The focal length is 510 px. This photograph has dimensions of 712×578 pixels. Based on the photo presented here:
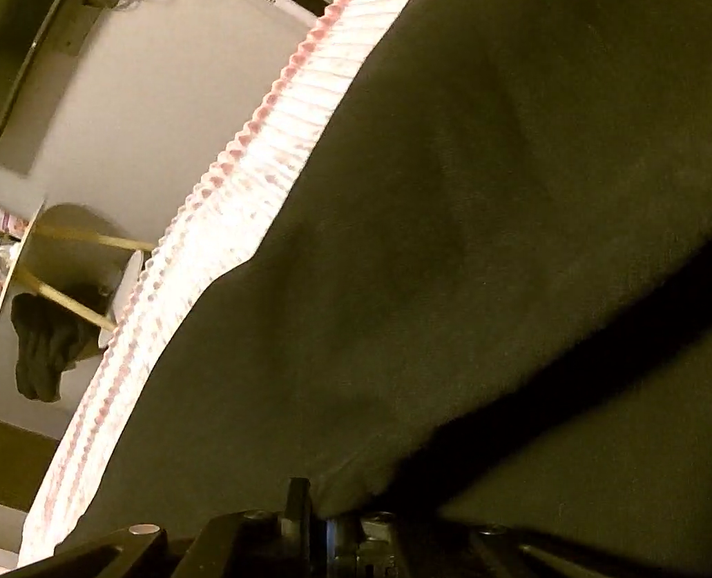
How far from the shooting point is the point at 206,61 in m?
1.55

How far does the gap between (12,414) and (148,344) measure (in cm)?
258.8

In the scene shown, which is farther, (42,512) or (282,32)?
(282,32)

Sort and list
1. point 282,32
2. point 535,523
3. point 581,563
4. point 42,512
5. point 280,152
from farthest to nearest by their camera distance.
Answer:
point 282,32, point 42,512, point 280,152, point 535,523, point 581,563

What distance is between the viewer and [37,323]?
171.9cm

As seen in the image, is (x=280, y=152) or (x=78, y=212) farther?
(x=78, y=212)

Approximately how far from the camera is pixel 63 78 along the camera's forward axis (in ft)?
4.74

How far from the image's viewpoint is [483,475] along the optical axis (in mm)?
104

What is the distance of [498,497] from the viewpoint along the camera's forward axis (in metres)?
0.10

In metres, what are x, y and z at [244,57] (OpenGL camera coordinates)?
(-0.350, 0.785, -1.571)

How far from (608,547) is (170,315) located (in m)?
0.32

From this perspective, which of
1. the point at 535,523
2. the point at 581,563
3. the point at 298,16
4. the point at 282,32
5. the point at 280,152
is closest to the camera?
the point at 581,563

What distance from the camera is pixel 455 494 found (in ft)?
0.35

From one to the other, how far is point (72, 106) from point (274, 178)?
163.3cm

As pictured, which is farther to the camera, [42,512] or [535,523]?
[42,512]

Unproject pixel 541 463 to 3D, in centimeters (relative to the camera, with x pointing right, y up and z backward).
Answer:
(3.8, -3.4, -9.6)

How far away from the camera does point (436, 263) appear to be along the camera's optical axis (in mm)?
135

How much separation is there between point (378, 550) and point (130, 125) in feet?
6.00

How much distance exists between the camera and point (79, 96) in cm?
150.2

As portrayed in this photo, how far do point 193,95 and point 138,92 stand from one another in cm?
18.9

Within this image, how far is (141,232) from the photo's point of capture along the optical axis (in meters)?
1.85

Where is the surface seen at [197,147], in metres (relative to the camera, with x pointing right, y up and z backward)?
(-0.548, 0.514, -1.722)

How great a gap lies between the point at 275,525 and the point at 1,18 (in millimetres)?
1788
